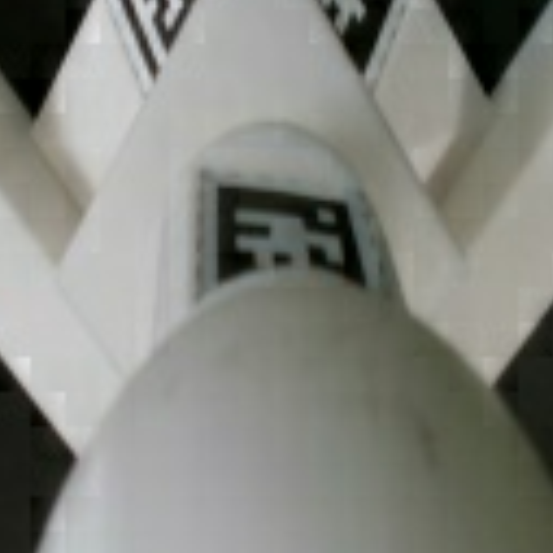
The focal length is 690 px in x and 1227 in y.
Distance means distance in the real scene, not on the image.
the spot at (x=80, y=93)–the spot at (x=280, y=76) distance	7.3 centimetres
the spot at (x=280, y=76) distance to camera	12.1 centimetres
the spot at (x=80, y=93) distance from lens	17.3 centimetres
